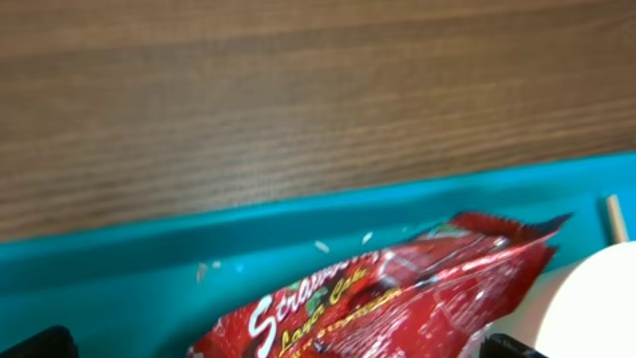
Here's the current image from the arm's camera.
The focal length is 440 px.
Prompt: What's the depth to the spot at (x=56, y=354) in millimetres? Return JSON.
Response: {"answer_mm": 81}

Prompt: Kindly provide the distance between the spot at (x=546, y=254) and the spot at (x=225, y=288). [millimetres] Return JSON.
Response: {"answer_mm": 114}

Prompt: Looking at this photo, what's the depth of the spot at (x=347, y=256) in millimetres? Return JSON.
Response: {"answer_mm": 178}

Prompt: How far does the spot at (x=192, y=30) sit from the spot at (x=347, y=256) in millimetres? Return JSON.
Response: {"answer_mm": 117}

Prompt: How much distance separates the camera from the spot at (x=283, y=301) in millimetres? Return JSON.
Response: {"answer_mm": 123}

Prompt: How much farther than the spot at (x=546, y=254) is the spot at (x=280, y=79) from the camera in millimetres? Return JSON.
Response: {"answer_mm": 38}

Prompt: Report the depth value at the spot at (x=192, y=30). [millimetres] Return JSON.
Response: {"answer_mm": 186}

